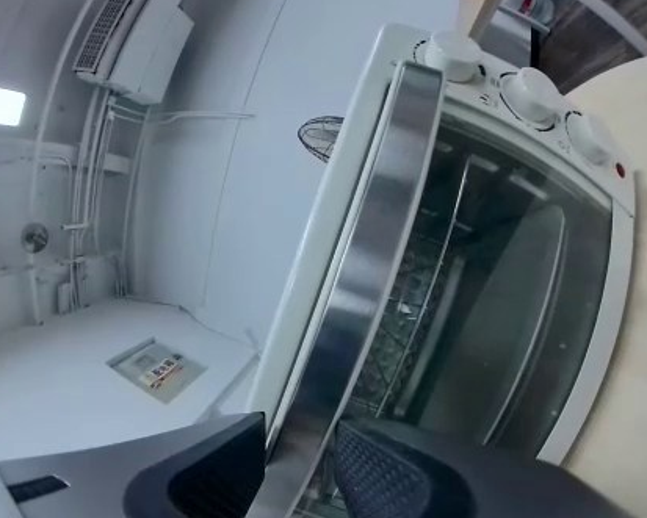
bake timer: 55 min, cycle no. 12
**Question:** what depth is the spot at (159, 327) at
Tell me briefly.
**Answer:** That's 158 cm.

**Question:** distance camera the spot at (206, 91)
Tell me briefly.
**Answer:** I'd estimate 169 cm.

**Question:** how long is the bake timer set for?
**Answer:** 55 min

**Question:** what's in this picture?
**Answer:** A wrist-camera view of a robot gripper at the door of a white toaster oven, tilted in frame, with a white-walled room behind it.

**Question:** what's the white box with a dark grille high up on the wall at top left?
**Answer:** It looks like an air conditioning unit.

**Question:** what depth is the handle near (365, 252) at
Tell me briefly.
**Answer:** Its depth is about 13 cm.

**Question:** Calculate the distance from the spot at (303, 304) to the handle near (365, 252). Tell me briefly.
**Answer:** The distance is about 4 cm.

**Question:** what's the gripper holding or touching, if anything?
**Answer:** Looks like the oven door's metal handle, between its fingers.

